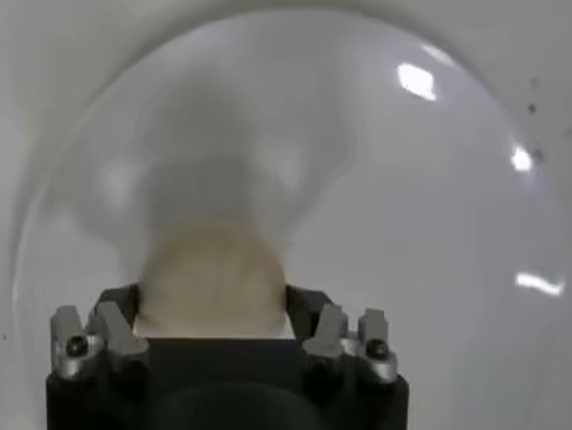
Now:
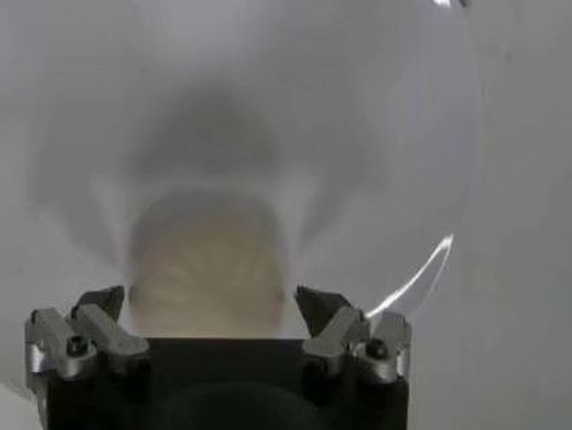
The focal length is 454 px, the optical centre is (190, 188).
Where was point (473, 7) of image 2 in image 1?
[547, 160]
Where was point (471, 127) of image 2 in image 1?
[550, 281]
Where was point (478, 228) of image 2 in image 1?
[553, 364]
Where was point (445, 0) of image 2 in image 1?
[526, 167]
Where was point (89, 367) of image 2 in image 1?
on the gripper
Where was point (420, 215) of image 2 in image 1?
[503, 360]
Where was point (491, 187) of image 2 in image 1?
[564, 325]
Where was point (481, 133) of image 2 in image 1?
[557, 282]
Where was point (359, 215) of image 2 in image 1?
[447, 361]
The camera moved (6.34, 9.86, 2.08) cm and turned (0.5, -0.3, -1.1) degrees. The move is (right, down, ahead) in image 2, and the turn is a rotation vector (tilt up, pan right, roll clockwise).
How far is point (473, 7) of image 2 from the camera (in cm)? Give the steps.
Match in image 1: (547, 160)
Lens distortion: small
Corrected for the turn = (547, 160) rotated by (-0.5, 0.3, 1.1) degrees = (551, 171)
Shift in y = 171 - 7 = 164 px
Pixels from centre = 171 - 188 = -17 px
Depth = (focal length * move down - pixels from centre * move ahead) / shift = (454 * 9.86 - (-17) * 2.08) / 164 = (4476.44 - (-35.36)) / 164 = 4511.8 / 164 = 27.5 cm
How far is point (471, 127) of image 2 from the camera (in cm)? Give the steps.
Match in image 1: (550, 281)
Lens distortion: small
Corrected for the turn = (550, 281) rotated by (-0.5, 0.3, 1.1) degrees = (553, 292)
Shift in y = 292 - 127 = 165 px
Pixels from centre = 292 - 188 = 104 px
Depth = (focal length * move down - pixels from centre * move ahead) / shift = (454 * 9.86 - 104 * 2.08) / 165 = (4476.44 - 216.32) / 165 = 4260.12 / 165 = 25.8 cm
